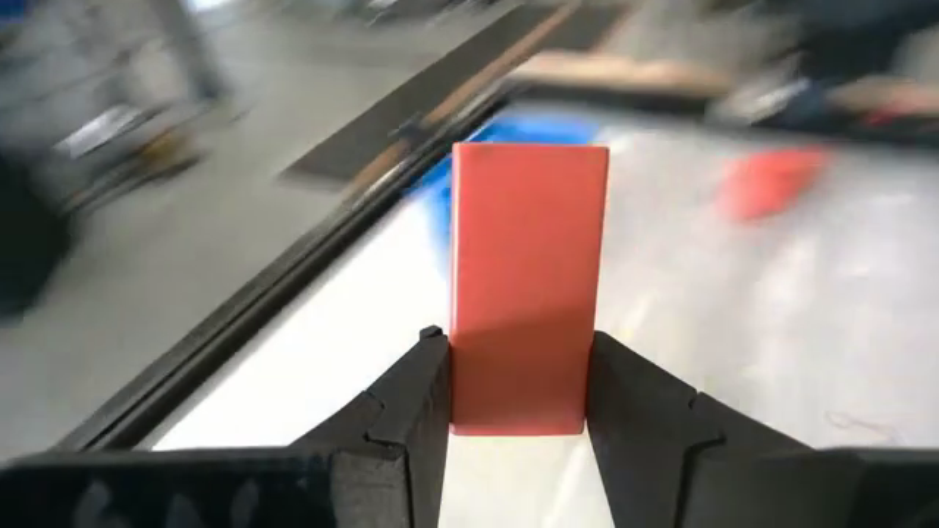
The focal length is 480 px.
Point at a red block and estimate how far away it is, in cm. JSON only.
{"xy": [530, 188], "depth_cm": 9.0}
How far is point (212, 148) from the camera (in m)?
2.629
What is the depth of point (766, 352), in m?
0.326
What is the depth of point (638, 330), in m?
0.353
